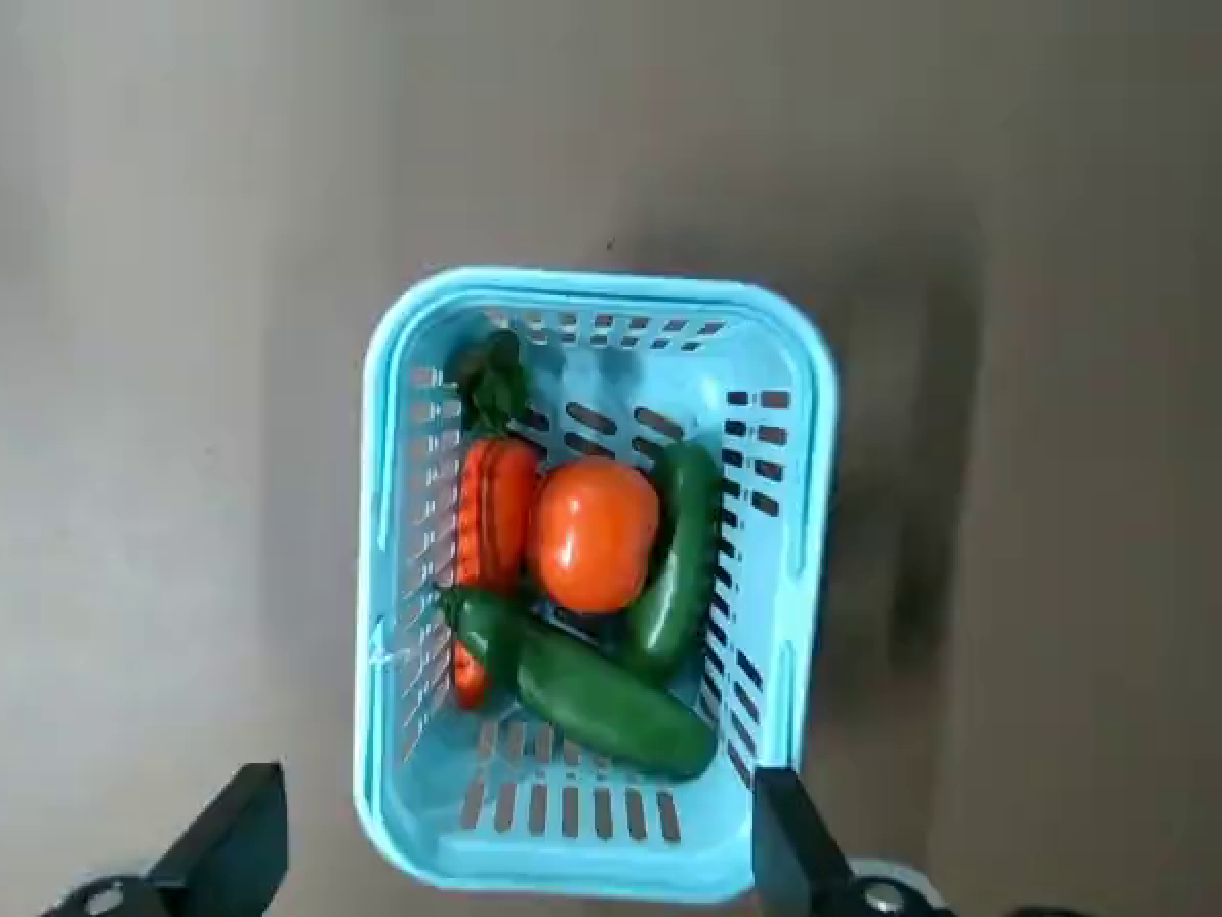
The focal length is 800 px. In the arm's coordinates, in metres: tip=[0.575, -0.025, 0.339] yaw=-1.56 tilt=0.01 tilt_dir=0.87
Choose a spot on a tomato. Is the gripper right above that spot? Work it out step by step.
Tomato: at (595, 511)
Going straight down, the gripper lands at: (559, 544)
Offset right in the picture ≈ 0.019 m
Offset up in the picture ≈ 0.017 m
Picture right, in the arm's axes = (cos(yaw), sin(yaw)) = (cos(-1.56), sin(-1.56)) = (0.011, -1.000)
Picture up, in the arm's axes = (-sin(yaw), cos(yaw)) = (1.000, 0.011)
Move = offset right * picture right + offset up * picture up = 0.019 * (0.011, -1.000) + 0.017 * (1.000, 0.011) = (0.017, -0.019) m
Goal = tip + move = (0.575, -0.025) + (0.017, -0.019) = (0.592, -0.044) m
Distance to move = sqrt(0.017^2 + (-0.019)^2) = 0.025 m
Lined up (within 0.02 m)? 0.025 >= 0.02, so no
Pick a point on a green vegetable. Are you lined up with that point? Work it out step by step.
Green vegetable: at (599, 706)
Going straight down, the gripper lands at: (559, 544)
Offset right in the picture ≈ 0.020 m
Offset up in the picture ≈ -0.089 m
Picture right, in the arm's axes = (cos(yaw), sin(yaw)) = (cos(-1.56), sin(-1.56)) = (0.011, -1.000)
Picture up, in the arm's axes = (-sin(yaw), cos(yaw)) = (1.000, 0.011)
Move = offset right * picture right + offset up * picture up = 0.020 * (0.011, -1.000) + (-0.089) * (1.000, 0.011) = (-0.089, -0.021) m
Goal = tip + move = (0.575, -0.025) + (-0.089, -0.021) = (0.486, -0.046) m
Distance to move = sqrt((-0.089)^2 + (-0.021)^2) = 0.091 m
Lined up (within 0.02 m)? 0.091 >= 0.02, so no
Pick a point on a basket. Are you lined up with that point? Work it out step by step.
Basket: at (476, 801)
Going straight down, the gripper lands at: (559, 544)
Offset right in the picture ≈ -0.044 m
Offset up in the picture ≈ -0.129 m
Picture right, in the arm's axes = (cos(yaw), sin(yaw)) = (cos(-1.56), sin(-1.56)) = (0.011, -1.000)
Picture up, in the arm's axes = (-sin(yaw), cos(yaw)) = (1.000, 0.011)
Move = offset right * picture right + offset up * picture up = -0.044 * (0.011, -1.000) + (-0.129) * (1.000, 0.011) = (-0.129, 0.043) m
Goal = tip + move = (0.575, -0.025) + (-0.129, 0.043) = (0.446, 0.018) m
Distance to move = sqrt((-0.129)^2 + 0.043^2) = 0.136 m
Lined up (within 0.02 m)? 0.136 >= 0.02, so no
